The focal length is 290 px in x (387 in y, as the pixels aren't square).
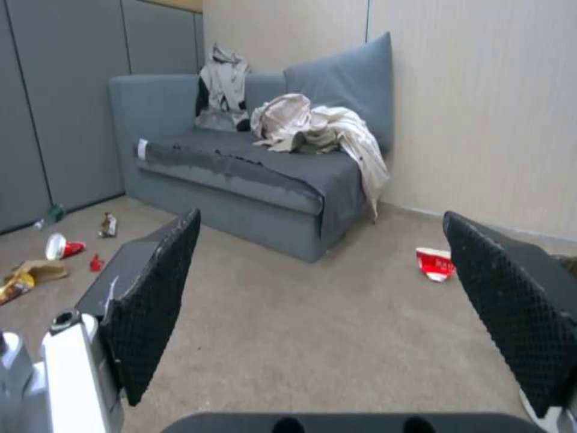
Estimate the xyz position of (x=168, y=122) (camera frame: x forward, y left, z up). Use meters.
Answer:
(1.878, 0.762, 0.471)

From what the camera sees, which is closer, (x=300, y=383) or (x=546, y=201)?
(x=300, y=383)

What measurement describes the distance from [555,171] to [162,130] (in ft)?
6.85

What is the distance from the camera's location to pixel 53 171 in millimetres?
1603

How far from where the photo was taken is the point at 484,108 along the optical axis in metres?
1.42

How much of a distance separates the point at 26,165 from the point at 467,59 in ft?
7.32

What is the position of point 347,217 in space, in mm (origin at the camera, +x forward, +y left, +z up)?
(1301, -258, 12)

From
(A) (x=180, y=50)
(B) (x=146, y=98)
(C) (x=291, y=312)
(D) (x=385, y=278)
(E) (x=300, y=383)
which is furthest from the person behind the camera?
(A) (x=180, y=50)

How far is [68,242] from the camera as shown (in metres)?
1.34

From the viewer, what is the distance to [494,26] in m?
1.33

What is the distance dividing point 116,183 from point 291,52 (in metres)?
1.27

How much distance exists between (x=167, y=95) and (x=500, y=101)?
1823 mm

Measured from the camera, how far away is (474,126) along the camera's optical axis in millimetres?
1455

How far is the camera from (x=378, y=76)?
1514mm

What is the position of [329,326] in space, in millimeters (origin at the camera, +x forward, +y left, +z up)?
(897, -125, -239)

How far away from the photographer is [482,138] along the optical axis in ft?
4.75

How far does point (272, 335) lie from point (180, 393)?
0.27 metres

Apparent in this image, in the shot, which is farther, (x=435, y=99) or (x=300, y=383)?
(x=435, y=99)

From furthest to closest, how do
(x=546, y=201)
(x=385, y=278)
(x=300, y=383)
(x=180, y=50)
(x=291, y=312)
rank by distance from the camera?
1. (x=180, y=50)
2. (x=546, y=201)
3. (x=385, y=278)
4. (x=291, y=312)
5. (x=300, y=383)

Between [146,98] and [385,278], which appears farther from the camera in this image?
[146,98]

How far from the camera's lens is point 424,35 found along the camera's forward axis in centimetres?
147.4

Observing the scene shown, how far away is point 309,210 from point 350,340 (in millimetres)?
406

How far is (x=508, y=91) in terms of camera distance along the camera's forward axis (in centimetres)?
136.0
